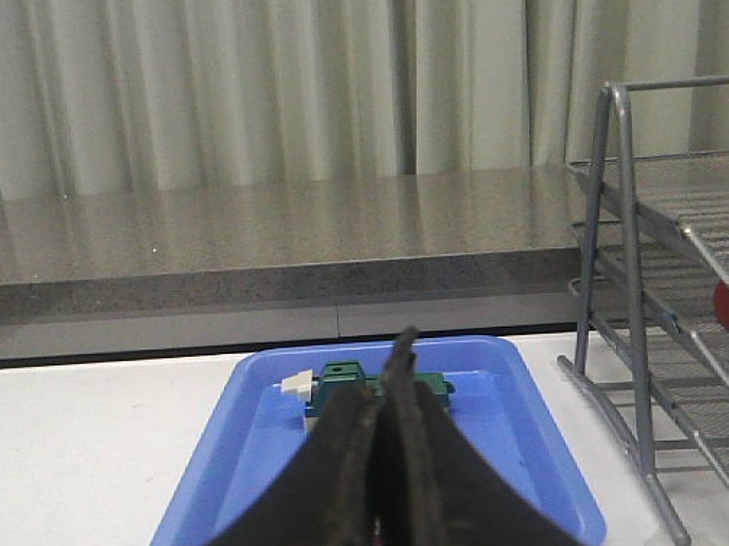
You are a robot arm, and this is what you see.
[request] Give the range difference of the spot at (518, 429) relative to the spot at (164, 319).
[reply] -8.1 inches
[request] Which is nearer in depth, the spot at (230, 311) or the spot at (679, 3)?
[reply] the spot at (230, 311)
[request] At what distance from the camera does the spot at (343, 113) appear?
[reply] 47.5 inches
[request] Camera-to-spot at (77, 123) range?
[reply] 46.8 inches
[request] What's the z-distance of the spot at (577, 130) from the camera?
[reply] 47.1 inches
